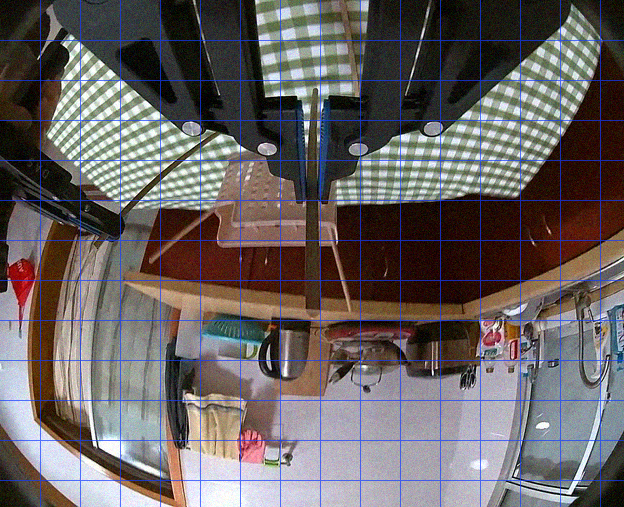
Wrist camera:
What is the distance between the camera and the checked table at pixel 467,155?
315 mm.
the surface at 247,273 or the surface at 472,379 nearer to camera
The surface at 247,273.
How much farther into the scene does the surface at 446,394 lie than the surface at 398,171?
747 mm.
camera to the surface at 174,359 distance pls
920 mm.
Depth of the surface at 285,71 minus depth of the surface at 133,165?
-147 mm.
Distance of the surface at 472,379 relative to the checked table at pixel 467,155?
1041 mm.
